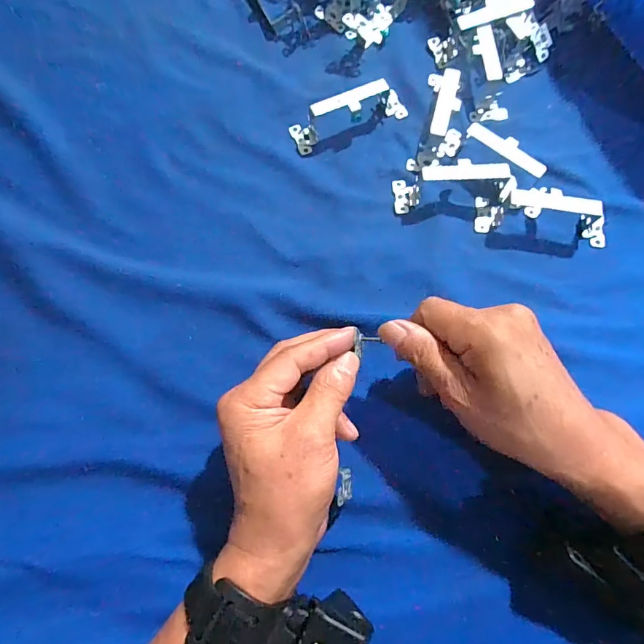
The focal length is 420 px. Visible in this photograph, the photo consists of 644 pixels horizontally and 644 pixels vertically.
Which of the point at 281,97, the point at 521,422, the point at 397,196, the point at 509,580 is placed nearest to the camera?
the point at 521,422

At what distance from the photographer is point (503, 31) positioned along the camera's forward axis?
382 millimetres

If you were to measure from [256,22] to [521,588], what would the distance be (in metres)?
0.528

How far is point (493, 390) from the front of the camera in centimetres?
22.4

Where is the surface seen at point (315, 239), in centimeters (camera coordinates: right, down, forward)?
(-0.5, -6.9, 34.7)

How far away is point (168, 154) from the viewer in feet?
1.222

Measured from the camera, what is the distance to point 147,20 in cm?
42.6

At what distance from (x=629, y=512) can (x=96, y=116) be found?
498 millimetres

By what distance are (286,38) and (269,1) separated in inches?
1.63

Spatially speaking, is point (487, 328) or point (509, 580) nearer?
point (487, 328)

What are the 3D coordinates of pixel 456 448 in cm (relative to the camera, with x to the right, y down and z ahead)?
(9.2, 8.7, 28.6)

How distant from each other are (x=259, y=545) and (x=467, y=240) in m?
0.271

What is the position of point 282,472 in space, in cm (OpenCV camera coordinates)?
(-2.1, 7.9, 21.8)

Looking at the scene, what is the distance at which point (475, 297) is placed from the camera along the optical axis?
329 millimetres

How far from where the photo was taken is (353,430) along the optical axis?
10.54 inches

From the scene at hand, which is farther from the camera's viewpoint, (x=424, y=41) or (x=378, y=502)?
(x=424, y=41)

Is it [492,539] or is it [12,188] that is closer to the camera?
[492,539]

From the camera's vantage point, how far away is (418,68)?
1.304 ft

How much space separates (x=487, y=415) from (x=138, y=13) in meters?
0.506

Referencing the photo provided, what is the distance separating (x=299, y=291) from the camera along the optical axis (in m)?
0.328

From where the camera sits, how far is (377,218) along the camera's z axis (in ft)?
1.155

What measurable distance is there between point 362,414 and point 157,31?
426 millimetres

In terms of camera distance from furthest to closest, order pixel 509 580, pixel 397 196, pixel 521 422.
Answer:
1. pixel 397 196
2. pixel 509 580
3. pixel 521 422
